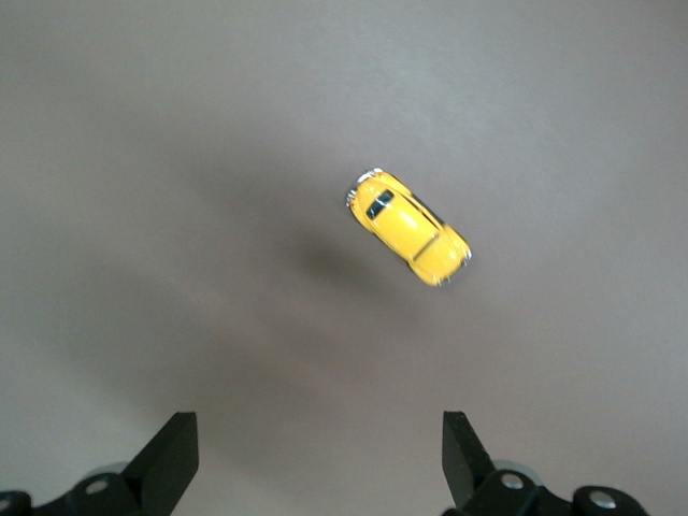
(1) Point (91, 481) nearer to the lens than point (284, 464)?
Solution: yes
(2) Checking: how far is the car from my camera right now in mm?
Solution: about 315 mm
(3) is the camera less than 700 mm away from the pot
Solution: I can't spot any pot.
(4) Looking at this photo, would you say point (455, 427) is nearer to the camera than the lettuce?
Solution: I can't tell, because I don't see any lettuce.
